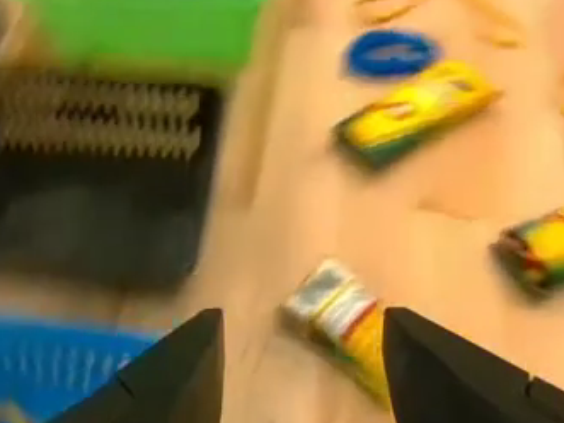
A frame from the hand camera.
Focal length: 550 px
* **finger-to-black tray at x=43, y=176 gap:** 246 millimeters
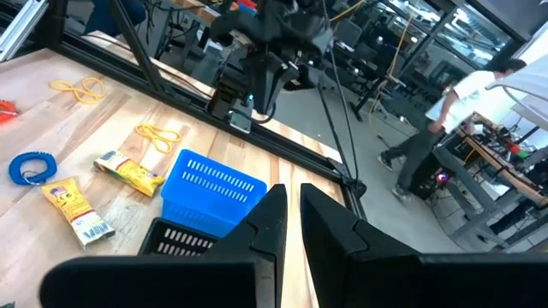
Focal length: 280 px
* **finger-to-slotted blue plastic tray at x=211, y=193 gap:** 387 millimeters
